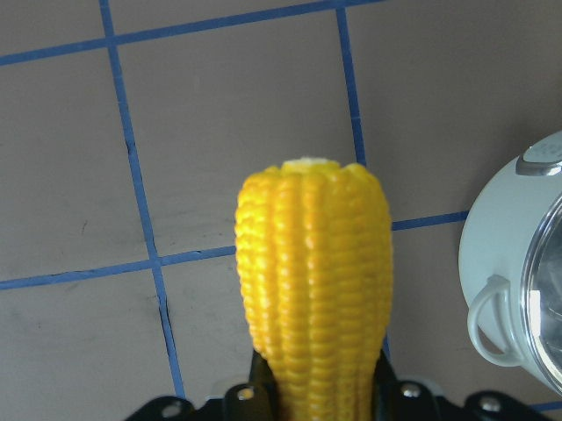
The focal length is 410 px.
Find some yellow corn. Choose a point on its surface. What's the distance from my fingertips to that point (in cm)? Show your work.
Where the fingertips would meet: at (314, 357), depth ≈ 16.0 cm
Yellow corn: at (313, 227), depth ≈ 11.4 cm
Forward = object depth − fingertip depth = 11.4 − 16.0 = -4.6 cm
Right of the fingertips ≈ -0.4 cm
Down from the fingertips ≈ -5.3 cm
Distance = √(forward² + right² + down²) = √((-4.6)² + (-0.4)² + (-5.3)²) = 7.0 cm
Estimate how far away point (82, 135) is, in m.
0.433
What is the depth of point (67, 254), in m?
0.450
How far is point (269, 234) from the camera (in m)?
0.117
